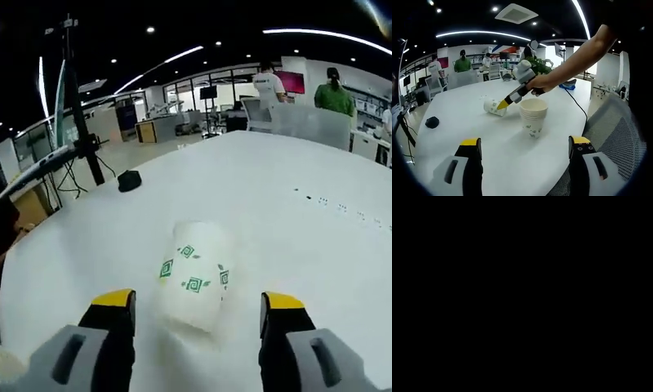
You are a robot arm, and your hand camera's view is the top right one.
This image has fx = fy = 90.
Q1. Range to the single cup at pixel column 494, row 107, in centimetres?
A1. 33.6 centimetres

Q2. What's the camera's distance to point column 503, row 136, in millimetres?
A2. 249 millimetres

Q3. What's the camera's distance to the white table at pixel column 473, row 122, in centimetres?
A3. 30.1 centimetres

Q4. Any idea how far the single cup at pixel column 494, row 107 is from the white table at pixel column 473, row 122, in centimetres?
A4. 11.2 centimetres

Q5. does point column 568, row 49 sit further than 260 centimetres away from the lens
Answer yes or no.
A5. yes

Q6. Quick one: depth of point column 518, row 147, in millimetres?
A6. 215 millimetres

